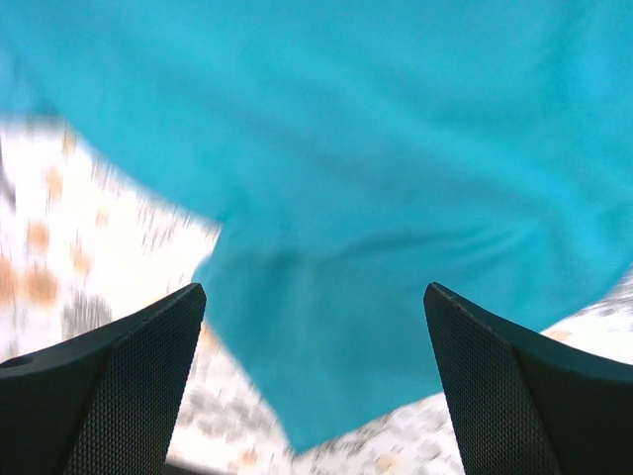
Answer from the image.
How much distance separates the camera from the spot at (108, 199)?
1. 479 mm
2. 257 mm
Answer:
2
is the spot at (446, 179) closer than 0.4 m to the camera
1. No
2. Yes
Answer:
2
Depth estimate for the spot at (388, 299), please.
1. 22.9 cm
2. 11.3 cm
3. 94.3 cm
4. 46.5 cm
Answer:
1
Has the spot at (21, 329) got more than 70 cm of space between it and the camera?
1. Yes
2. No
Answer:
2
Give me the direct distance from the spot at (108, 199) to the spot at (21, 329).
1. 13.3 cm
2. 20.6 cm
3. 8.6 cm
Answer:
1
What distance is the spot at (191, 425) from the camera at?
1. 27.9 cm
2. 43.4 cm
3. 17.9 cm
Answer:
1
